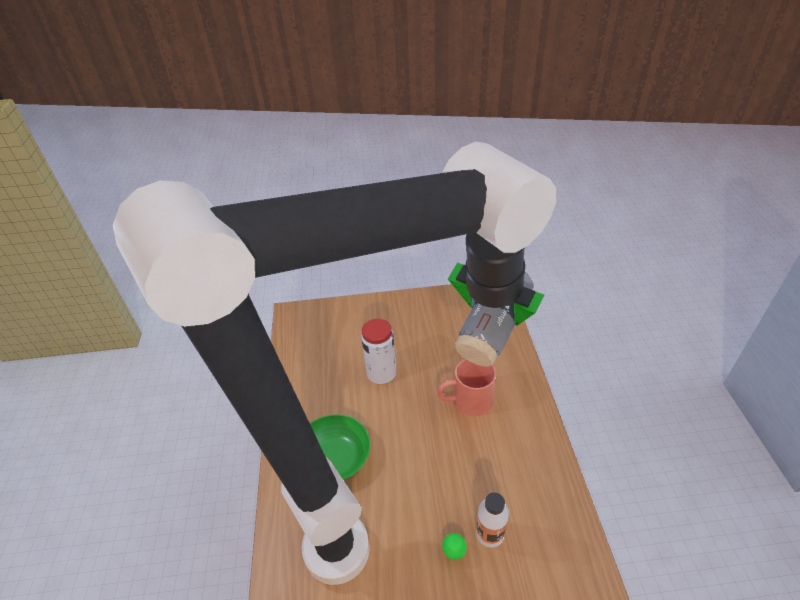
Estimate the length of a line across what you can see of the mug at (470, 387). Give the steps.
Physical size ~ 9.5 cm
Edges: (444, 382), (493, 393)
Size in the image = sqrt((493 - 444)**2 + (393 - 382)**2) = 50 px
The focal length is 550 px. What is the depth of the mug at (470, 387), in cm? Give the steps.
Depth = focal length * physical size / size in the image = 550 * 9.5 / 50 = 104.5 cm
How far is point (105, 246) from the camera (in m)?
2.724
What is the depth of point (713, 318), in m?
2.186
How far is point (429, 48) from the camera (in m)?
3.282
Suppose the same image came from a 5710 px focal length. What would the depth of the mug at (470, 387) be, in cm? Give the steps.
Depth = focal length * physical size / size in the image = 5710 * 9.5 / 50 = 1084.9 cm
